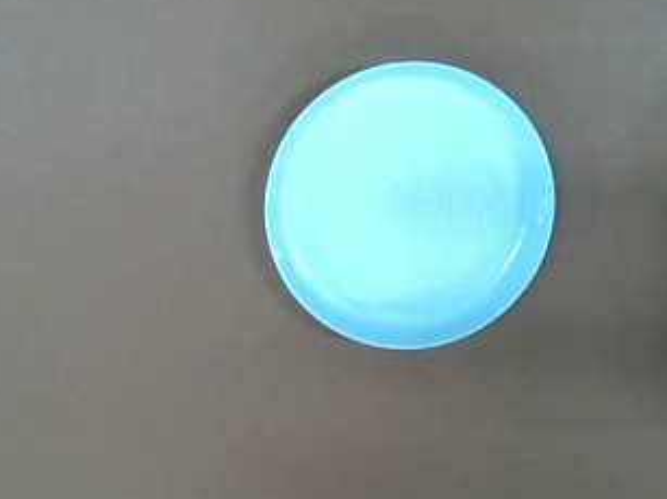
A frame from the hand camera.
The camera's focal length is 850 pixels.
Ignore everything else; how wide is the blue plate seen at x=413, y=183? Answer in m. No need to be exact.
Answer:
0.19
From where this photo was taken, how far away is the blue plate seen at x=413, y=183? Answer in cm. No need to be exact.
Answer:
55
